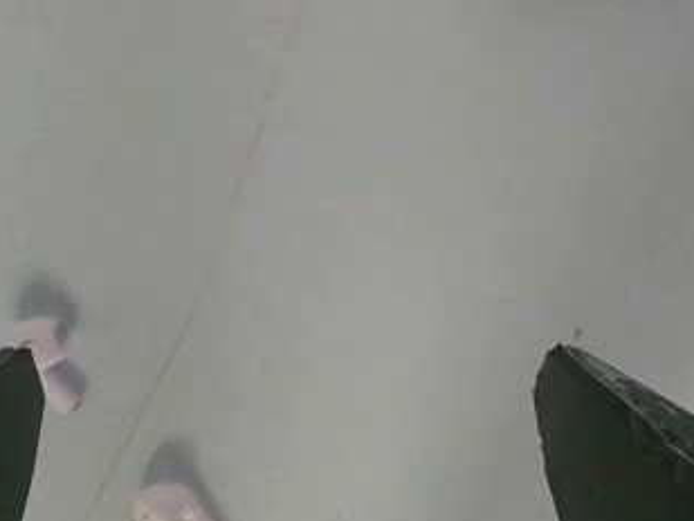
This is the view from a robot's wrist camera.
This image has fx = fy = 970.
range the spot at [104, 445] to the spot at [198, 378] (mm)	38
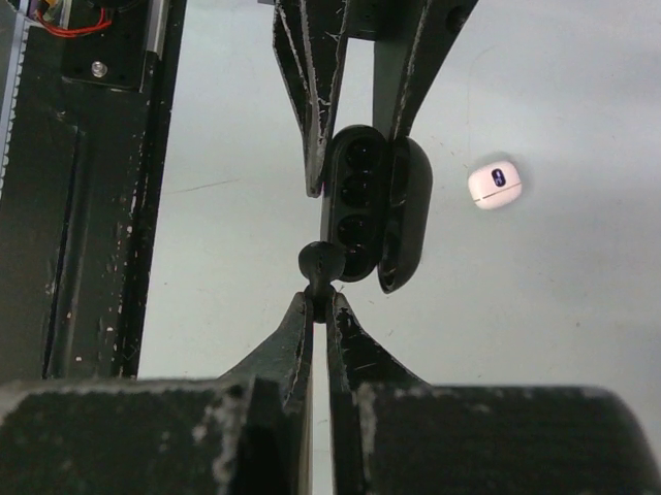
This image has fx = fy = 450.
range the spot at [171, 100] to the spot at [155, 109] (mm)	19
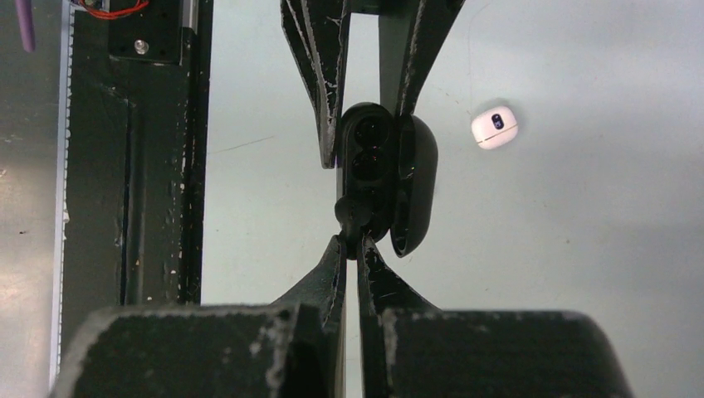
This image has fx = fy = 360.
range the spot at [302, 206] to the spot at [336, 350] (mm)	372
